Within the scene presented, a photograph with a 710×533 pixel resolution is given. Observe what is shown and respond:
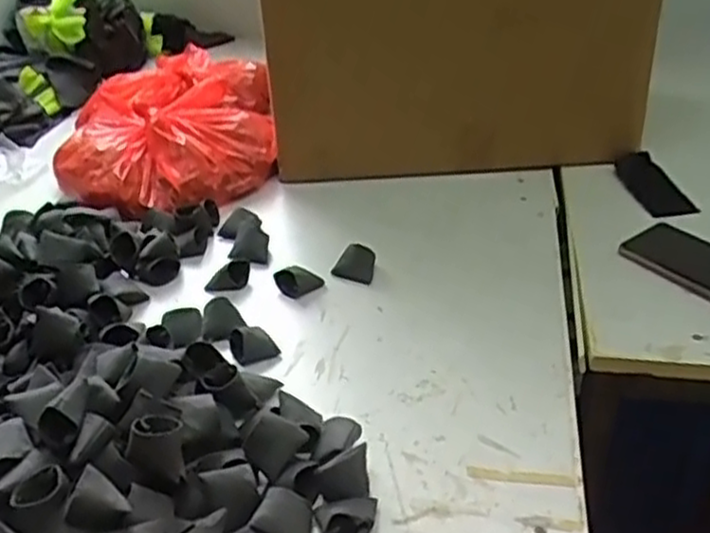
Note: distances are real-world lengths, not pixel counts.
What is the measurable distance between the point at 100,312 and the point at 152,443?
23.7cm

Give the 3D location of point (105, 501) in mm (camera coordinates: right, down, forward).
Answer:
(-155, 146, 468)

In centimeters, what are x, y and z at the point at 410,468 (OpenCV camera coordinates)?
(4.2, 15.0, 56.2)

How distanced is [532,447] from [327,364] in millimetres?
189

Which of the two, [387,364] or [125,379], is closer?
[125,379]

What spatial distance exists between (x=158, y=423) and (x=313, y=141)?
1.01 m

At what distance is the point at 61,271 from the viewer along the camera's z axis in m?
0.73

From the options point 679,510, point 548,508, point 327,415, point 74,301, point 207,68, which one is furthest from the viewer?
point 207,68

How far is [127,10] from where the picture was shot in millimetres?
1254

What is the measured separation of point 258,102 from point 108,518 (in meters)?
0.72

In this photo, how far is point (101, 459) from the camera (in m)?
0.50

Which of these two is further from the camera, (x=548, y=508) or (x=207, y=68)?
(x=207, y=68)

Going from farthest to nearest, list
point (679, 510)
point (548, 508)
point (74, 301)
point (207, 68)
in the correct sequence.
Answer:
1. point (207, 68)
2. point (679, 510)
3. point (74, 301)
4. point (548, 508)

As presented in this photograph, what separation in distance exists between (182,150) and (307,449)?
1.477 feet

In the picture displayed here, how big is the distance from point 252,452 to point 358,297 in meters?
0.23

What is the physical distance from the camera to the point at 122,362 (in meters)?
0.58

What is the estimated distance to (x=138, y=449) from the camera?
0.50 meters

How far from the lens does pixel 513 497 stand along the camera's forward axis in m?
0.54

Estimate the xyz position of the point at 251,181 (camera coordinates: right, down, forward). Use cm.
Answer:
(-12.5, -10.3, 91.1)

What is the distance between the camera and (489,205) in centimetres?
88.6

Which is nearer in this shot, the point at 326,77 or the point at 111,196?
the point at 111,196

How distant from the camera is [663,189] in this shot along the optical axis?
893mm

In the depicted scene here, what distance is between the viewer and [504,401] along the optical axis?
1.991ft
